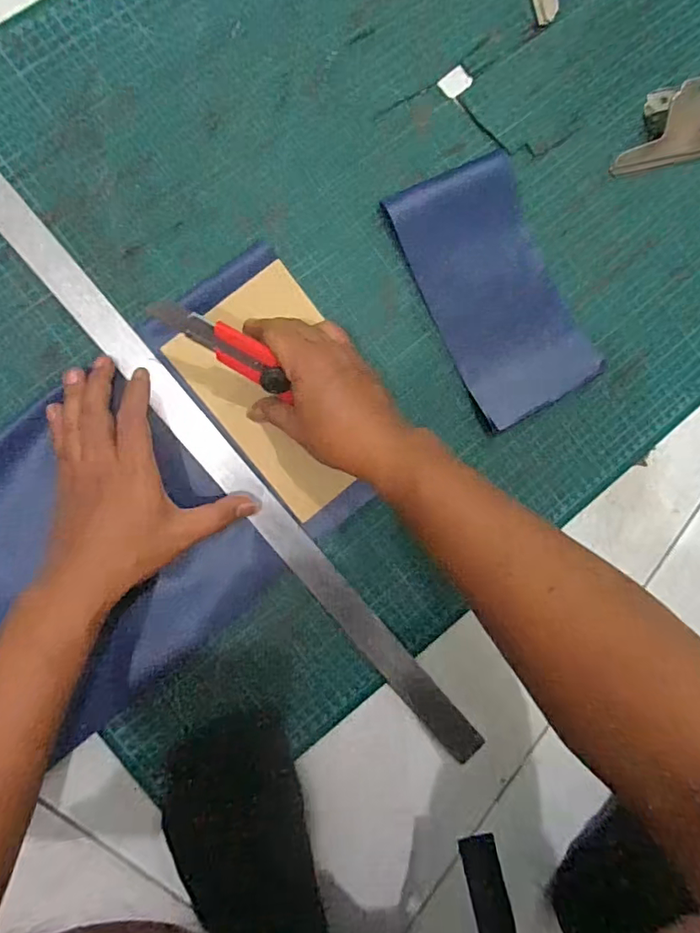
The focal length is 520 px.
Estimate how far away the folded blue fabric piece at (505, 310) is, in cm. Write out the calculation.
Opposite edges: (437, 176), (544, 408)
True span ≈ 22.5 cm
Apparent span = √((544 - 437)² + (408 - 176)²) = 255 px
Distance from the camera = focal length · true span / apparent span = 520 · 22.5 / 255 = 45.9 cm
